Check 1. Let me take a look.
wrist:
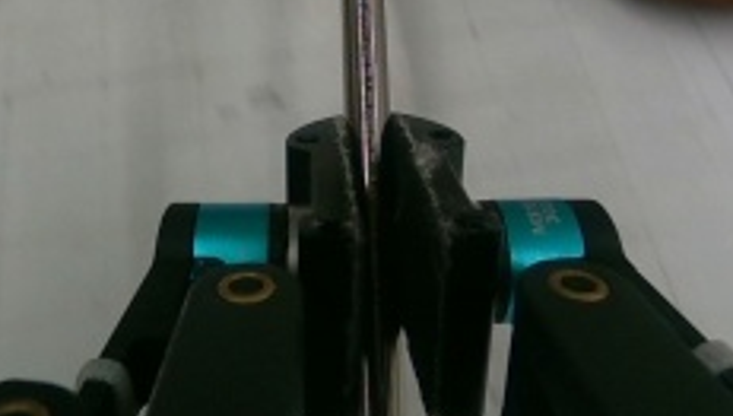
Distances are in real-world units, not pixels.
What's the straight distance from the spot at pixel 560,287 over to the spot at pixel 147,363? 0.042 m.
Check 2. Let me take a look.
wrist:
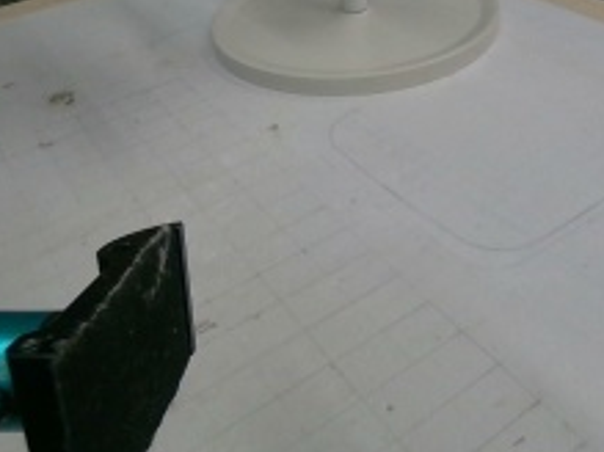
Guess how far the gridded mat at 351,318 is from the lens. 0.240 m.
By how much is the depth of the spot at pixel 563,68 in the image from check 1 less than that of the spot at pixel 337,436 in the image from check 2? 0.029 m.
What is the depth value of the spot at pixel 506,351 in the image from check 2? 0.218 m.
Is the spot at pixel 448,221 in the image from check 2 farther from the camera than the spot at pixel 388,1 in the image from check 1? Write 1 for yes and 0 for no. 1
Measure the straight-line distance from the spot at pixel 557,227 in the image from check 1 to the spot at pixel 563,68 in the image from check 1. 0.104 m.
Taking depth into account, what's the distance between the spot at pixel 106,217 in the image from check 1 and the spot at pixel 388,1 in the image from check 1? 0.090 m.
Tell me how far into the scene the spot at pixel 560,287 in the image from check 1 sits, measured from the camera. 0.072 m.
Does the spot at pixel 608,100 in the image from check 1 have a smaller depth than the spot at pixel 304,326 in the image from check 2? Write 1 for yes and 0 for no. 1
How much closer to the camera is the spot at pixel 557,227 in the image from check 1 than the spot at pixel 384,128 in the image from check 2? 0.257 m.
